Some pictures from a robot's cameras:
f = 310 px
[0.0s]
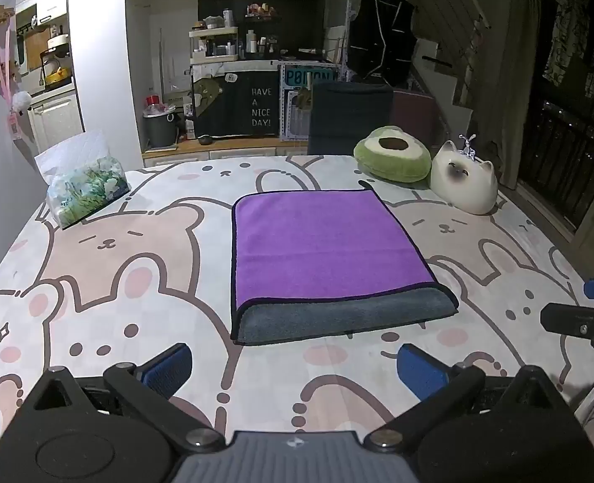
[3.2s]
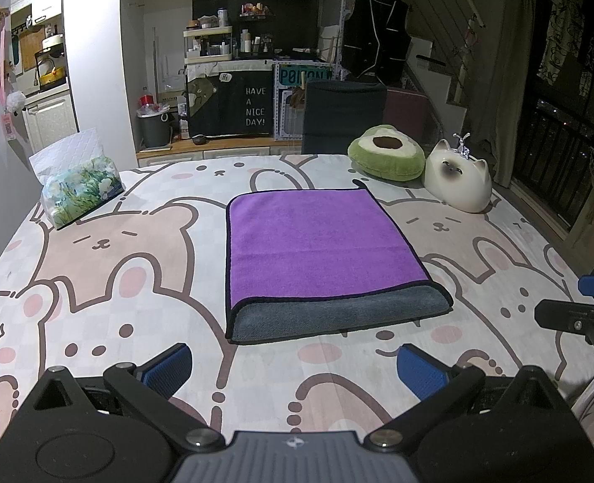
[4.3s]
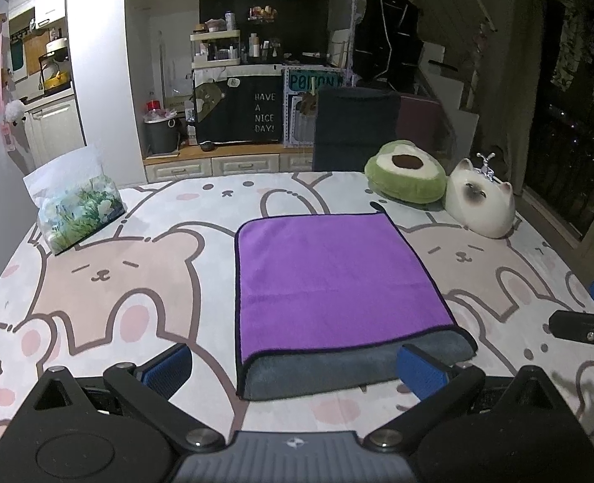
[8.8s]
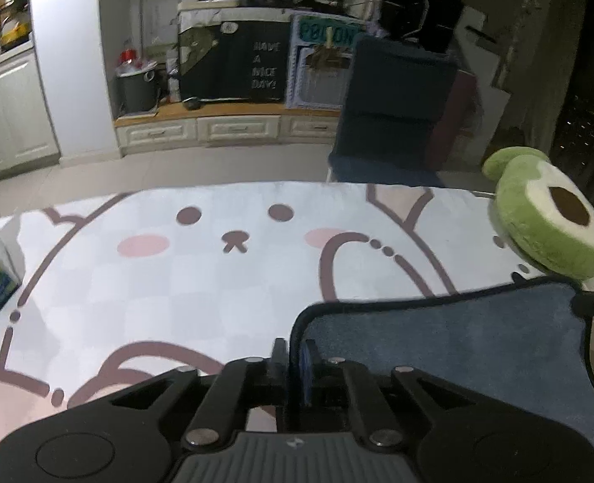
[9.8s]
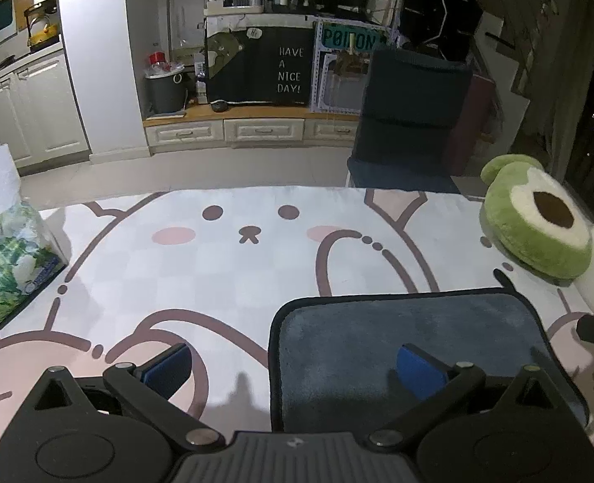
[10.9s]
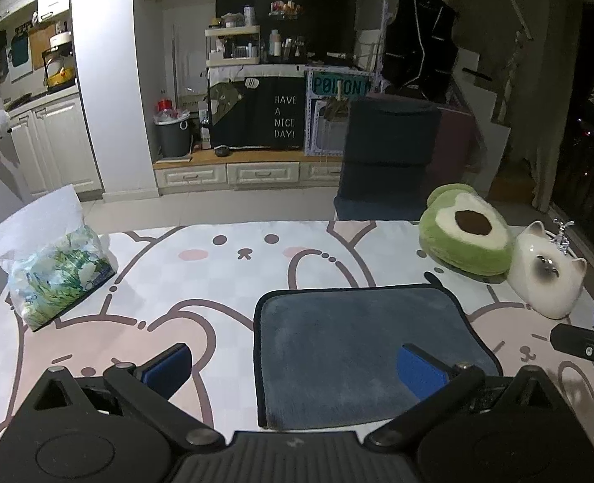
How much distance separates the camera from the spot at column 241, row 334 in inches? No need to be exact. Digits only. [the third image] 14
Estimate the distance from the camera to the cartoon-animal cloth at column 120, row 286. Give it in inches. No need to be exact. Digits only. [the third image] 16
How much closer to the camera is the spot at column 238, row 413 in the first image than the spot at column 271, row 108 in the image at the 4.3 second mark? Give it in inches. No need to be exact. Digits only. 69
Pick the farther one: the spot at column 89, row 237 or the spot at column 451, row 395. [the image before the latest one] spot at column 89, row 237
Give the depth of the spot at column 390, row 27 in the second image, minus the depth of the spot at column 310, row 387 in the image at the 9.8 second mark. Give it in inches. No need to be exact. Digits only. 58
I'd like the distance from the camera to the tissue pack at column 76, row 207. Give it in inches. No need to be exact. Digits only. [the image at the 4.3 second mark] 19
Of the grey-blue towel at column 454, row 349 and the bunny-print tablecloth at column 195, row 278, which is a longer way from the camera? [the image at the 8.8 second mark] bunny-print tablecloth
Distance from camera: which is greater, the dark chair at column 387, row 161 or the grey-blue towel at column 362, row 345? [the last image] dark chair
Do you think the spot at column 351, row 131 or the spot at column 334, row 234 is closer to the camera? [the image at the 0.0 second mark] spot at column 334, row 234
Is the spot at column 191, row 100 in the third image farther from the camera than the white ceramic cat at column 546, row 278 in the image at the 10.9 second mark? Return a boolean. true
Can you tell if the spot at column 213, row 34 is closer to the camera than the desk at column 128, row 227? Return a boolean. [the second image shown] false
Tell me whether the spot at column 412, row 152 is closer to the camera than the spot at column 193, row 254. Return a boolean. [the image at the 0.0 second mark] false
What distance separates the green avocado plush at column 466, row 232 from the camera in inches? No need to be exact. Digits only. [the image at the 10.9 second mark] 17
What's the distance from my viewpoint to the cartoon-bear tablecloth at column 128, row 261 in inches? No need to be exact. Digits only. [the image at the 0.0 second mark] 17
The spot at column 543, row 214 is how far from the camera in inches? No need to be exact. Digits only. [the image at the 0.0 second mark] 86
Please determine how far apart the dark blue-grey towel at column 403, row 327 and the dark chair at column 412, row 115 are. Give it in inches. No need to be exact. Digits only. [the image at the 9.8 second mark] 35
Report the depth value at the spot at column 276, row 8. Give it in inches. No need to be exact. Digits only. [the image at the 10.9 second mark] 58
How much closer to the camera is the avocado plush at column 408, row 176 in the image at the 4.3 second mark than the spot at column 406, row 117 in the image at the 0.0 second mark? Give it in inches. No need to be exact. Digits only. 53
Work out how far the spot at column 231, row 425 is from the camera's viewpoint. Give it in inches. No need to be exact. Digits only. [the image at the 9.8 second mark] 8
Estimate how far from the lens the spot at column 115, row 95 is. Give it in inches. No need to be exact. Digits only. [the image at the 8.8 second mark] 56
